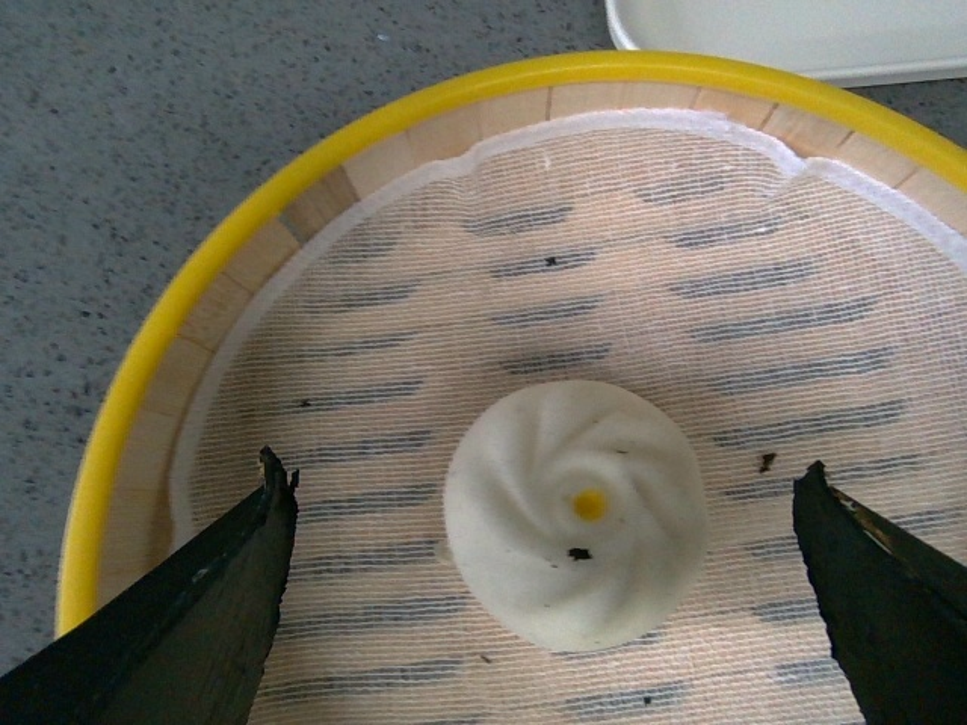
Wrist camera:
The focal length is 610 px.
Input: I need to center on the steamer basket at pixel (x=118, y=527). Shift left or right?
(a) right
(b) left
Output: b
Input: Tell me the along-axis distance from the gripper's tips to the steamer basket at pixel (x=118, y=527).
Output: 0.9 cm.
